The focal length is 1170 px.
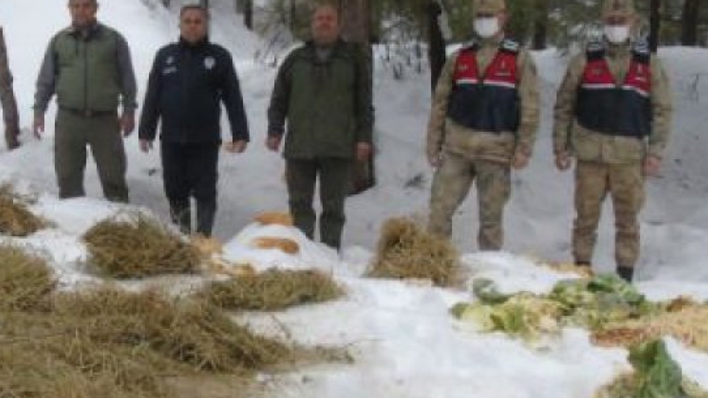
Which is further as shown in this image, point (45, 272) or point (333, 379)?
point (45, 272)

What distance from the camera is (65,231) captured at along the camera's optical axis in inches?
233

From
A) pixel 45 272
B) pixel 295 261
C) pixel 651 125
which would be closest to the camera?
pixel 45 272

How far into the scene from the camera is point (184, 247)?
5423 millimetres

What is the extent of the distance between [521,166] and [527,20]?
7660mm

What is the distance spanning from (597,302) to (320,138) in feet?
7.64

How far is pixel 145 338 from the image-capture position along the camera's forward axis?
159 inches

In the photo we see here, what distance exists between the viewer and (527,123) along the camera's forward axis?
6.74m

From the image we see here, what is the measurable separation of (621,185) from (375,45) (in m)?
6.84

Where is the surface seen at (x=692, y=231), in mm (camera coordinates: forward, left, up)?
(9311, -2530, -253)

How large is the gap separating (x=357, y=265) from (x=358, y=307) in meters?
1.94

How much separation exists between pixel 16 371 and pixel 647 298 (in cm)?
326

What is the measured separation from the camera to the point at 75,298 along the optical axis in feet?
14.4

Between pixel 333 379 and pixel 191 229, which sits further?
pixel 191 229

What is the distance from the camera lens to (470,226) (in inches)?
381

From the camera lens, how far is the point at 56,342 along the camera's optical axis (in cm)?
380

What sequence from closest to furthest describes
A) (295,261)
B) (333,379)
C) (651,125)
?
(333,379)
(295,261)
(651,125)

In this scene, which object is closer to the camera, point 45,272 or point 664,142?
point 45,272

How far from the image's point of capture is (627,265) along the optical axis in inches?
285

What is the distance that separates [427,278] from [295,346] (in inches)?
61.9

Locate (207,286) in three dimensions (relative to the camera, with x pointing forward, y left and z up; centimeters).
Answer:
(489, 62, -37)

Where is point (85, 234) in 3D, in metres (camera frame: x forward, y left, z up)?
(5.53, 1.30, -0.17)

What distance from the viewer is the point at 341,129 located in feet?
23.0
